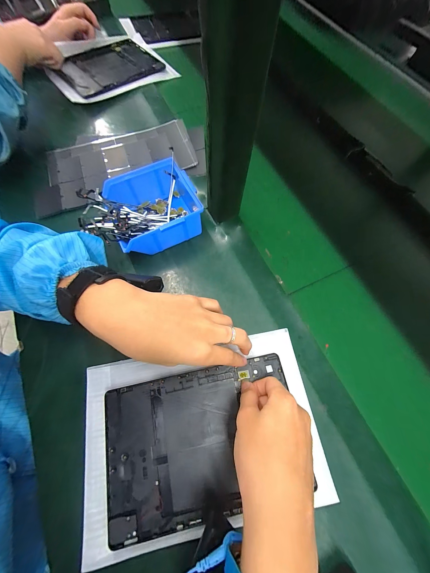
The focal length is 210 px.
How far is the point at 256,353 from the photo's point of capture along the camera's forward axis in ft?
0.971

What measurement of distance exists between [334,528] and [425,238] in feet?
1.610

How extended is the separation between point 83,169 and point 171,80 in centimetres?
34.5

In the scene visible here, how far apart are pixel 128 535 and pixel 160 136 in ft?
2.072

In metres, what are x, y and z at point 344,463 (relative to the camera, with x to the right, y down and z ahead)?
(0.160, 0.218, 0.260)

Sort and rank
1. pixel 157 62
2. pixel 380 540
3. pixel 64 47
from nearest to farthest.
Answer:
pixel 380 540, pixel 64 47, pixel 157 62

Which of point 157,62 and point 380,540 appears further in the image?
point 157,62

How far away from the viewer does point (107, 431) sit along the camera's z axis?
0.261m

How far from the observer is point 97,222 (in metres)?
0.316

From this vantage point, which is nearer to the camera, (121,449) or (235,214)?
(121,449)

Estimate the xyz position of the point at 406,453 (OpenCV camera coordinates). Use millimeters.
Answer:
(256, 223, 281)

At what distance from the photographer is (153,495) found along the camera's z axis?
0.791 feet

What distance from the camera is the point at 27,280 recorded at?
207 mm

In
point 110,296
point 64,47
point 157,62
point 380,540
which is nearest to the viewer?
point 110,296

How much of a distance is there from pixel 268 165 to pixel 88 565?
2.046 feet

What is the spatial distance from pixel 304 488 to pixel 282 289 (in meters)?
0.238

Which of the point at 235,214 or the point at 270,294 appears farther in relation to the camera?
the point at 235,214

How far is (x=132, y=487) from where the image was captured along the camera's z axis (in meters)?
0.243

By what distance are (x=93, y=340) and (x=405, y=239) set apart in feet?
2.033

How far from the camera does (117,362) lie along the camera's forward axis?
11.53 inches

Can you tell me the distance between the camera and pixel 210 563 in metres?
0.165

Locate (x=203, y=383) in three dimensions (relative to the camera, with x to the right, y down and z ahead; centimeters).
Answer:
(-1.6, 13.2, 28.7)

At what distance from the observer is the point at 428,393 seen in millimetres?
306
